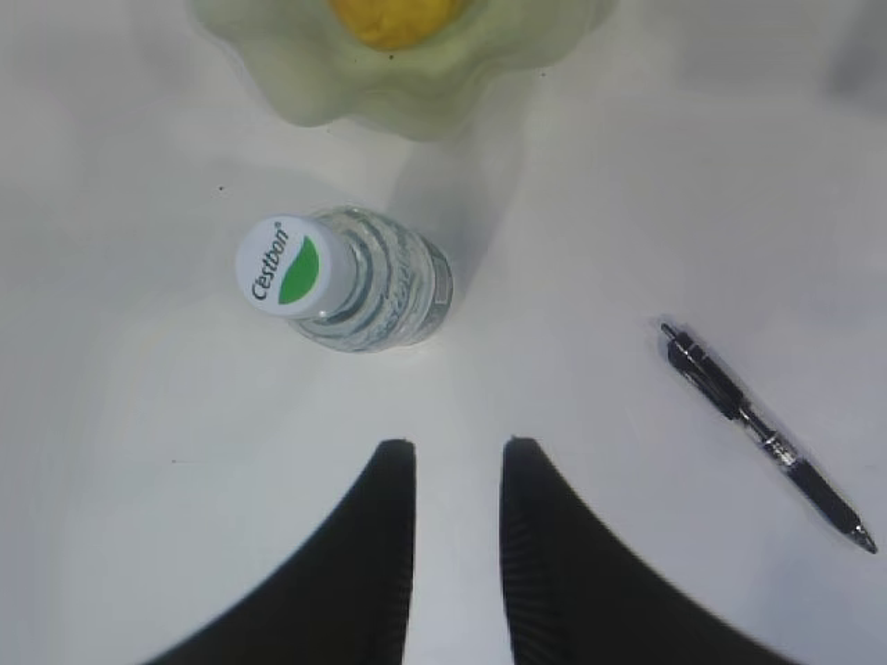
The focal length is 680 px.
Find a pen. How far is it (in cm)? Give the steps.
Position in the image: (688, 356)
Endpoints: (668, 338), (876, 546)
Size in the image = √((876 − 668)² + (546 − 338)²) = 294 px
Actual size ≈ 14.0 cm
Depth = focal length × actual size ÷ size in the image = 680 × 14.0 ÷ 294 = 32.4 cm
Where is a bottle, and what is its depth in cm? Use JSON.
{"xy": [355, 280], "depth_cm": 22.2}
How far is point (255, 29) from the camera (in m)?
0.350
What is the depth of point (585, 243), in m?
0.365
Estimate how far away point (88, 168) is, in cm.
41.7
